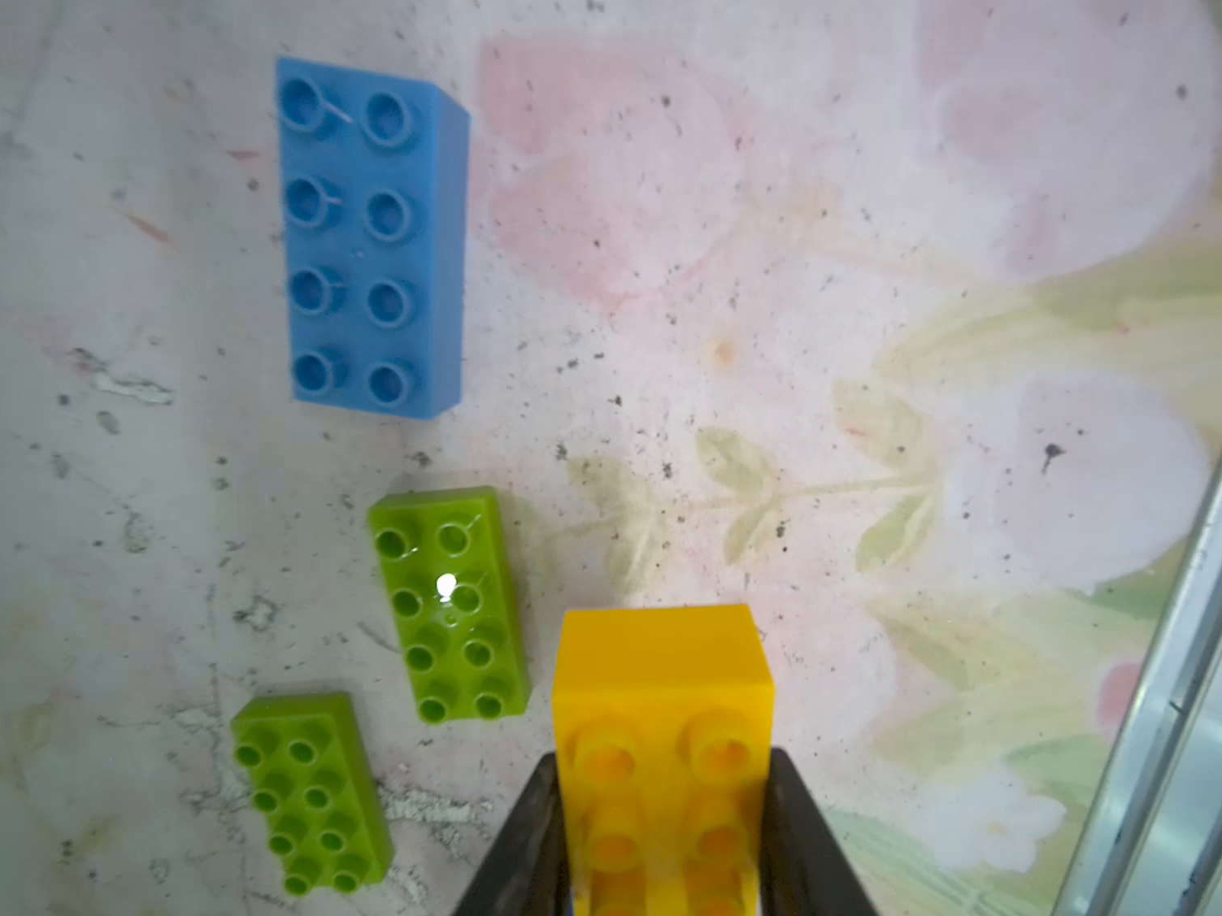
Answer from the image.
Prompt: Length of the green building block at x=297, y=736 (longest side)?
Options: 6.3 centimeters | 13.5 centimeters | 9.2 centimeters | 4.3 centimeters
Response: 6.3 centimeters

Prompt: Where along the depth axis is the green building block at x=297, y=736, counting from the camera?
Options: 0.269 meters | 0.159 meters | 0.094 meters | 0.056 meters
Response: 0.159 meters

